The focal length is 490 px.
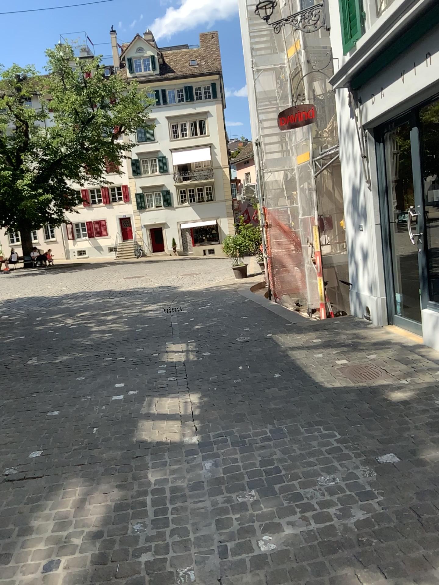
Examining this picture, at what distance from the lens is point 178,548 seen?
7.45ft

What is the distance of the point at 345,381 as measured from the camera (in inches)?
167

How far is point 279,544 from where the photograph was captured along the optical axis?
2.21 metres

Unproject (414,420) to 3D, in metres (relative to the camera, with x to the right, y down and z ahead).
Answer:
(1.29, 0.87, 3.28)

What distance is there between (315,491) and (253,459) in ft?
1.78

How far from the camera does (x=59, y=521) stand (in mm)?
2566

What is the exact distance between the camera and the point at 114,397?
4555 millimetres

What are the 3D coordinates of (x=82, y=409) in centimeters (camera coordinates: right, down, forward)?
(-121, 104, 432)

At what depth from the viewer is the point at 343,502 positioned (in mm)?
2451

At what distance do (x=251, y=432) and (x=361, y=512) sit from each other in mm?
1204

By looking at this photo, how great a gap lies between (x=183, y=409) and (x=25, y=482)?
55.4 inches

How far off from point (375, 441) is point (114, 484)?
161 centimetres

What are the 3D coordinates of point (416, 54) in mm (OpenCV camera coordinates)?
(1789, -2158, 4488)

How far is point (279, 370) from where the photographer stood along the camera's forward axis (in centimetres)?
487

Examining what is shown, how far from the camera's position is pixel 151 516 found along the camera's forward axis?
2.54 m

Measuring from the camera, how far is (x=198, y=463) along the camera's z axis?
10.1 feet
